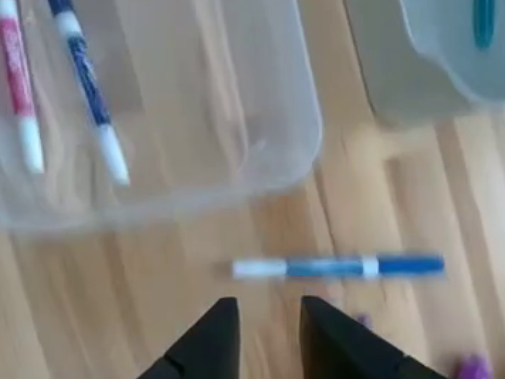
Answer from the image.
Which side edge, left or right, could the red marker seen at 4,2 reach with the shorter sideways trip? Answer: left
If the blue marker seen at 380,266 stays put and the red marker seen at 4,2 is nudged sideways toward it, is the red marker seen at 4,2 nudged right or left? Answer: right
